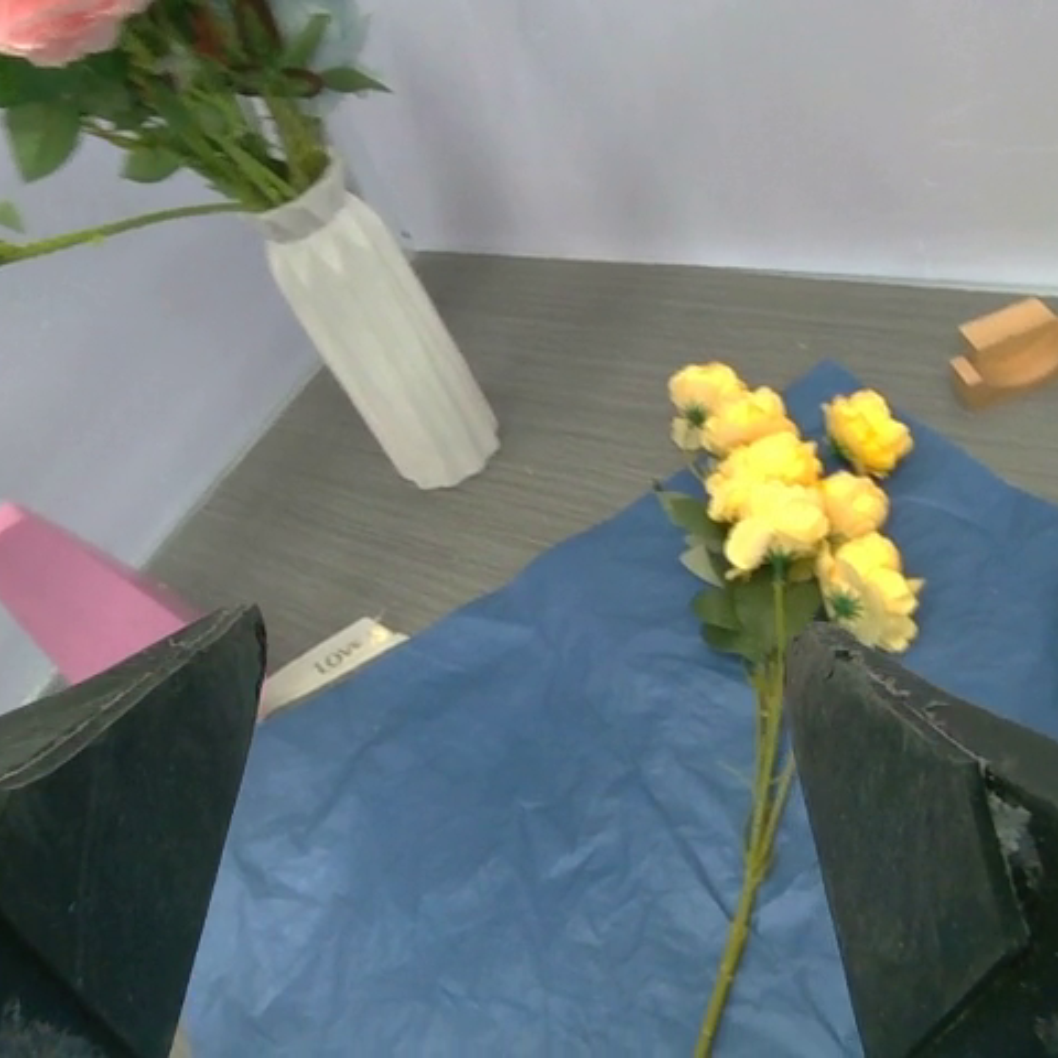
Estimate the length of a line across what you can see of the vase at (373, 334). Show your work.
True size ~ 8.0 cm
Opposite edges: (324, 364), (430, 301)
Apparent size = sqrt((430 - 324)**2 + (364 - 301)**2) = 123 px
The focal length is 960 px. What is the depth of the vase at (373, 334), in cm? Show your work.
Distance = focal length * true size / apparent size = 960 * 8.0 / 123 = 62.4 cm
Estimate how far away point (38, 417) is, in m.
0.761
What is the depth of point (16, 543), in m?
0.515
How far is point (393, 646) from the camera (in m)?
0.620
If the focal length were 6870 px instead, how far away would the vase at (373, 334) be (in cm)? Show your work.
Distance = focal length * true size / apparent size = 6870 * 8.0 / 123 = 446.8 cm
